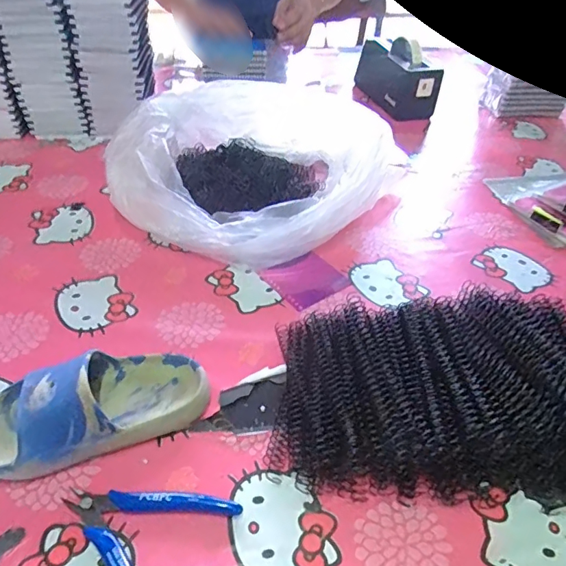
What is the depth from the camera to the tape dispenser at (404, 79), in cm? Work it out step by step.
Edges: (353, 79), (442, 79)
True size across the view ≈ 17.1 cm
Size in pixels = 442 - 353 = 89 px
Focal length ≈ 480 px
Depth = focal length * true size / size in pixels = 480 * 17.1 / 89 = 92.2 cm
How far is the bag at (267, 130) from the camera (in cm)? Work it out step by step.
Edges: (105, 149), (384, 188)
True size across the view ≈ 36.7 cm
Size in pixels = sqrt((384 - 105)^2 + (188 - 149)^2) = 282 px
Depth = focal length * true size / size in pixels = 480 * 36.7 / 282 = 62.5 cm
